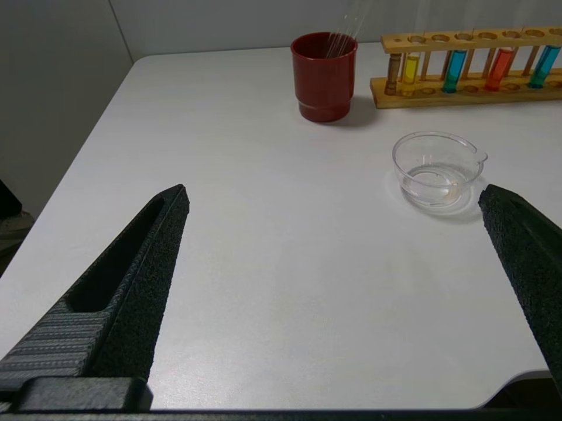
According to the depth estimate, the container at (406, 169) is 16.1 inches from the camera.
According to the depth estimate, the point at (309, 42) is 18.8 inches from the camera.
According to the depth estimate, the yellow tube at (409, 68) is 19.1 inches from the camera.
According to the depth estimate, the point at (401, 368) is 10.5 inches from the camera.
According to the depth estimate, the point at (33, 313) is 13.1 inches from the camera.
